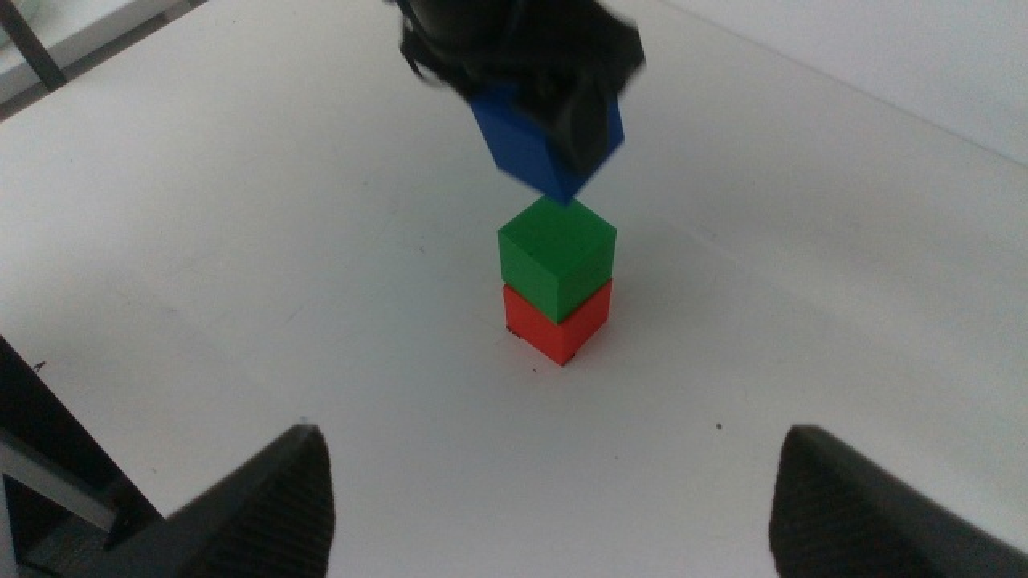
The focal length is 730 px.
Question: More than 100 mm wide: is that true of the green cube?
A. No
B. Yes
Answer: A

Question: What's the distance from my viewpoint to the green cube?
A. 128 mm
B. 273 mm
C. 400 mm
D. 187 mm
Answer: C

